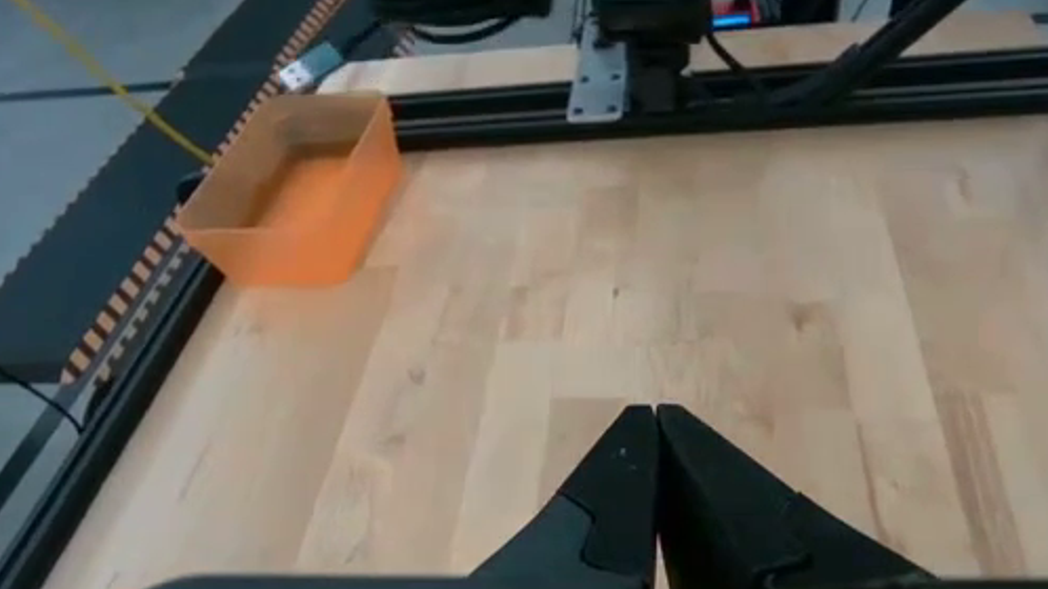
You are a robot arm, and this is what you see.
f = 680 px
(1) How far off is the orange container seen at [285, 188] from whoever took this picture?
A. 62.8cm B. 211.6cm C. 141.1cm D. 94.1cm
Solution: A
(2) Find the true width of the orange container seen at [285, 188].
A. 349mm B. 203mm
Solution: B
